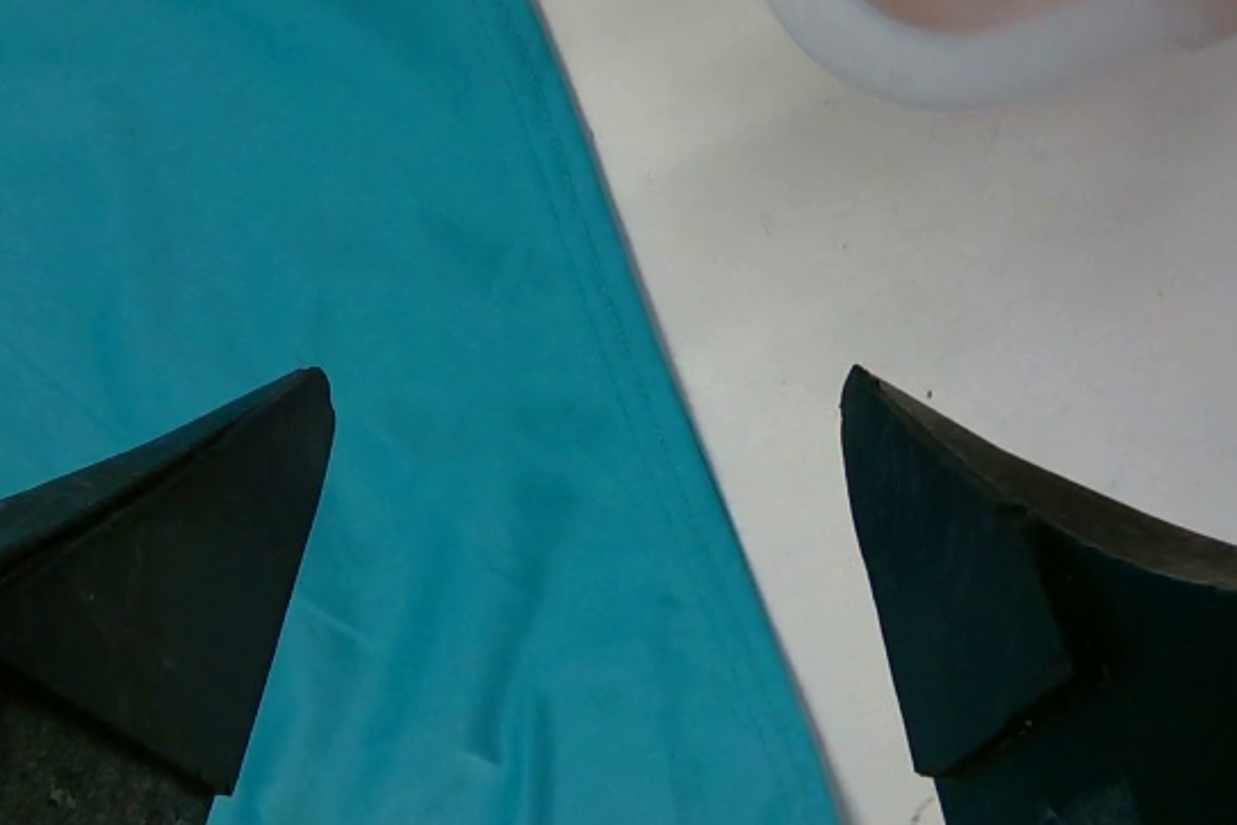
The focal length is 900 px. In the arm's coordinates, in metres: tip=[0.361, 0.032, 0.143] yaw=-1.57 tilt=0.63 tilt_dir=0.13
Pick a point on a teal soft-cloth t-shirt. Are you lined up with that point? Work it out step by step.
Teal soft-cloth t-shirt: at (222, 117)
Spot straight below the gripper: (639, 241)
Error right in the image ≈ -0.128 m
Error up in the image ≈ 0.038 m
Image right, in the arm's axes = (cos(yaw), sin(yaw)) = (cos(-1.57), sin(-1.57)) = (0.001, -1.000)
Image up, in the arm's axes = (-sin(yaw), cos(yaw)) = (1.000, 0.001)
Move = error right × image right + error up × image up = -0.128 × (0.001, -1.000) + 0.038 × (1.000, 0.001) = (0.038, 0.128) m
New position = tip + move = (0.361, 0.032) + (0.038, 0.128) = (0.399, 0.160) m
Distance to move = √(0.038² + 0.128²) = 0.134 m
Lined up (within 0.02 m)? 0.134 ≥ 0.02, so no
